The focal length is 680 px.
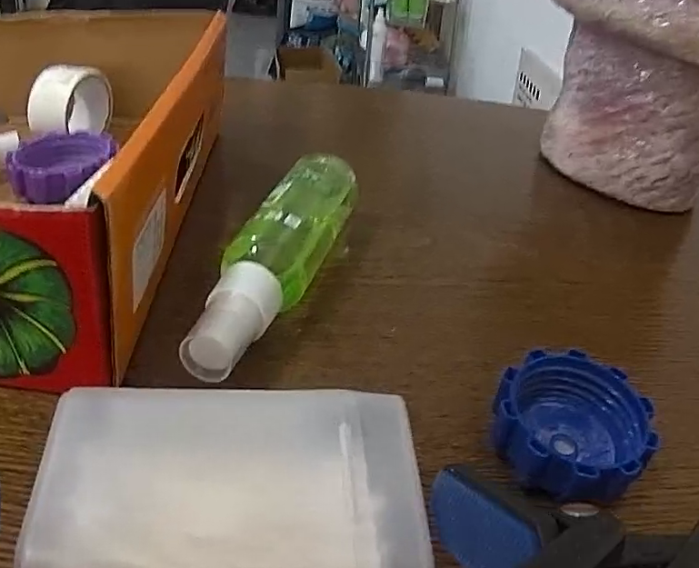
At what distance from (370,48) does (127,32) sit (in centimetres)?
153.7

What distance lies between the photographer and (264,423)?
0.146 m

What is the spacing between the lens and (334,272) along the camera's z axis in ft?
0.887

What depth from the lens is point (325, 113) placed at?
0.413 metres

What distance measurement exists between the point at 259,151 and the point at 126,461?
0.821 feet

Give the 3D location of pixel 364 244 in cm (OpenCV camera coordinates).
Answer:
(0.7, -1.7, 29.1)

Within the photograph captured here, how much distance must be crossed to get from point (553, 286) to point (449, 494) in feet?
0.571

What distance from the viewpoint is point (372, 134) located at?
1.293 ft

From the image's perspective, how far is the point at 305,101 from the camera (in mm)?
430

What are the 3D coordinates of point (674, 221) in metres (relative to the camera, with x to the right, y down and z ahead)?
(0.187, -0.036, 0.356)

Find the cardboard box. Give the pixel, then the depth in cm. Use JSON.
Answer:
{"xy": [4, 280], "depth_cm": 16.6}

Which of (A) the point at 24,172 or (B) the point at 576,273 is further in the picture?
(B) the point at 576,273

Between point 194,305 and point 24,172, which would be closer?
point 194,305

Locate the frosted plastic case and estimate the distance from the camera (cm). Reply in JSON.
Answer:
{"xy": [222, 516], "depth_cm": 12.7}

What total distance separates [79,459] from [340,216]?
165mm

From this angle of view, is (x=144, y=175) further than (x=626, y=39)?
No

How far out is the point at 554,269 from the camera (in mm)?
295

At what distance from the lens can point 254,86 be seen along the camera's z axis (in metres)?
0.443

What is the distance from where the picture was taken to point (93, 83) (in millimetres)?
321
